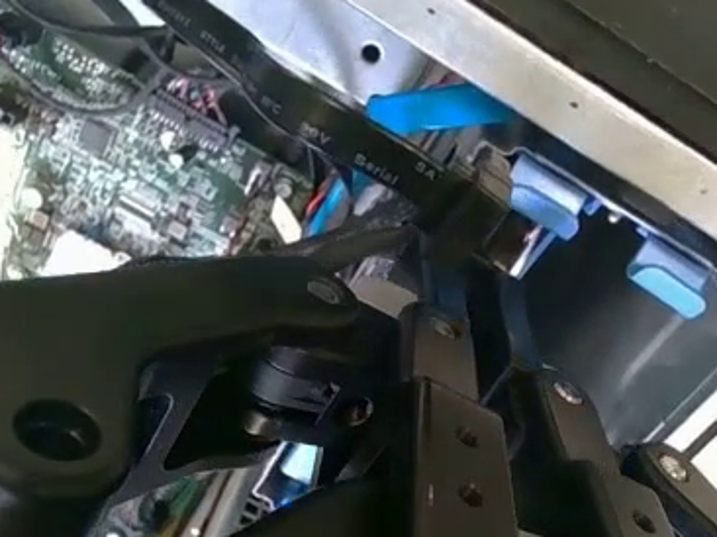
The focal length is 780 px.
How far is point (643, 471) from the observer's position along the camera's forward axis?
0.110m

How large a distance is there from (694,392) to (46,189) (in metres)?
0.266

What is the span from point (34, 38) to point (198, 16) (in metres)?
0.175

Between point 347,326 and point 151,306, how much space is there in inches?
1.11

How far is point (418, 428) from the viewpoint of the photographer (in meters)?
0.090

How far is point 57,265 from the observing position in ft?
1.105

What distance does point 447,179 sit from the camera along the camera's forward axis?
10.9 cm

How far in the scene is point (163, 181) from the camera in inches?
12.50

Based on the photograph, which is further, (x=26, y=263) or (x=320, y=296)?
(x=26, y=263)

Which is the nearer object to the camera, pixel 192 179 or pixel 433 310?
pixel 433 310

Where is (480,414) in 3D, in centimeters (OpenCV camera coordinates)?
(1.6, 1.9, 9.8)

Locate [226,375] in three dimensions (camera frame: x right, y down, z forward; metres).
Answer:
(-0.018, 0.015, 0.107)

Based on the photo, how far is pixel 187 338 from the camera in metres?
0.091

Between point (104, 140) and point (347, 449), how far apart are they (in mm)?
236

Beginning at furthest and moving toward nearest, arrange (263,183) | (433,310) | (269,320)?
(263,183) > (433,310) > (269,320)

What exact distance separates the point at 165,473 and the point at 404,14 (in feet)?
0.262

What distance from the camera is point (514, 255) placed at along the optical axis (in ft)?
0.541

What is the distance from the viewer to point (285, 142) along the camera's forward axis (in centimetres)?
30.6

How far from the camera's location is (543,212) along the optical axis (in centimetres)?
14.8

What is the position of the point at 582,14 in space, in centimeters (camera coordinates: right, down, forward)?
(3.6, -4.0, 12.3)

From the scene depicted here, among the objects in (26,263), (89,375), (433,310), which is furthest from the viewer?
(26,263)

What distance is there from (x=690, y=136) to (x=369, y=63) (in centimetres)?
9.7

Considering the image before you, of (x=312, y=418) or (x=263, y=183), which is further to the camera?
(x=263, y=183)
